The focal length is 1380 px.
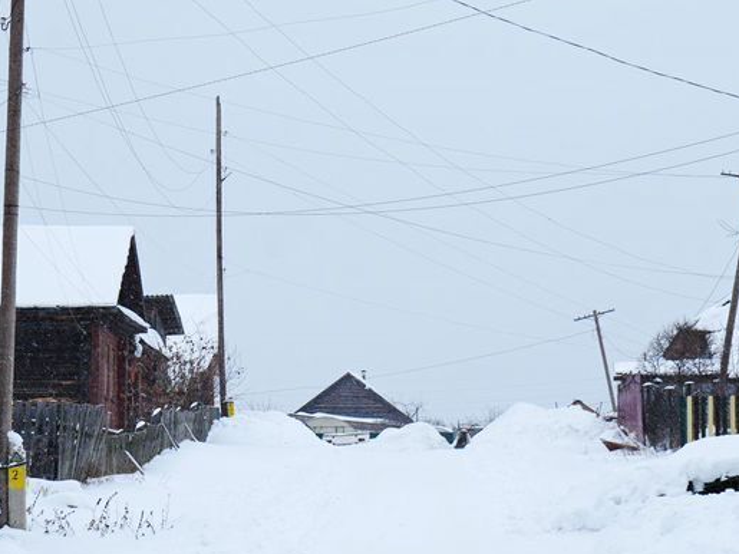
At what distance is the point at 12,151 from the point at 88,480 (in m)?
9.75

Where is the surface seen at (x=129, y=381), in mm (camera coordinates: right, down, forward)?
(-8122, 3539, 46303)

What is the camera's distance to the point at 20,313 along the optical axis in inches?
1628

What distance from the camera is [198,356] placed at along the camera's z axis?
170ft

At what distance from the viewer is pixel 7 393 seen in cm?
1962

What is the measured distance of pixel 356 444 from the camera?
6566cm

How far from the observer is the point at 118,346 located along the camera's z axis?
45.8 metres

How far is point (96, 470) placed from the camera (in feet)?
92.1

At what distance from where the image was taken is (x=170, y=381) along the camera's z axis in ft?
160

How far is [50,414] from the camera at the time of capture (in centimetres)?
2798

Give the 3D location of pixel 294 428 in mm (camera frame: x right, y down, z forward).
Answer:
(-2951, 5992, 53943)

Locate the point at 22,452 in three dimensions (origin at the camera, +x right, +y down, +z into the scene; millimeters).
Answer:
(-5160, 2614, 20202)

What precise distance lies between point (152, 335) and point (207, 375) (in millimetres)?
2823

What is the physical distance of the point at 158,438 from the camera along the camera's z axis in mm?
34352
